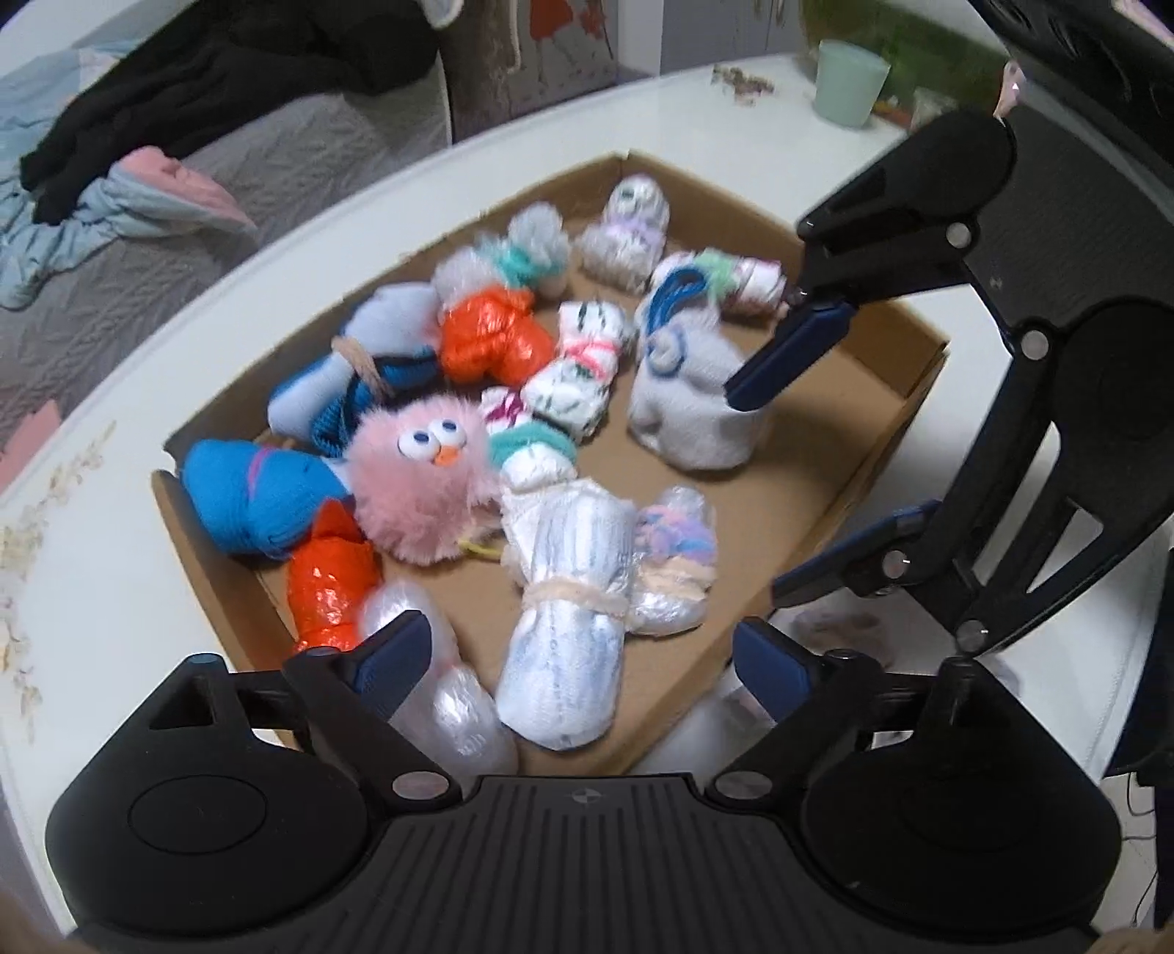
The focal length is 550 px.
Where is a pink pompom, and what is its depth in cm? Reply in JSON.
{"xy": [417, 505], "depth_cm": 19.1}
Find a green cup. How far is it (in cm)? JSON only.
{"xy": [850, 78], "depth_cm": 36.6}
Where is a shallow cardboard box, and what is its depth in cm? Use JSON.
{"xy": [841, 419], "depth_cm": 25.3}
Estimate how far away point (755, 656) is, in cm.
12.2
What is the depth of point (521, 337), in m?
0.241
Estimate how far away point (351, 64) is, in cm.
66.6
